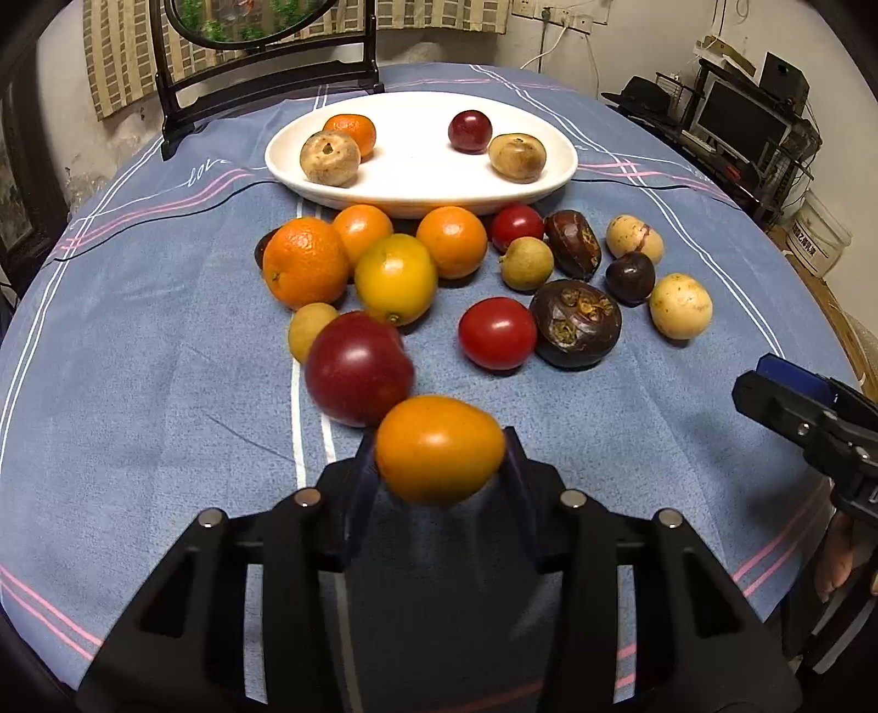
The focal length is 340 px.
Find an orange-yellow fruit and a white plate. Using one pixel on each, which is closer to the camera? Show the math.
Orange-yellow fruit: at (440, 449), depth ≈ 9.2 cm
White plate: at (412, 174), depth ≈ 23.3 cm
Compare the depths: 9.2 < 23.3
Answer: orange-yellow fruit
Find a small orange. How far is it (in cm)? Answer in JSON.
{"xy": [306, 268], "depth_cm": 13.5}
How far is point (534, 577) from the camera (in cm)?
9.6
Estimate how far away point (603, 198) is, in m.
0.241
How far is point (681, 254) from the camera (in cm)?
21.2
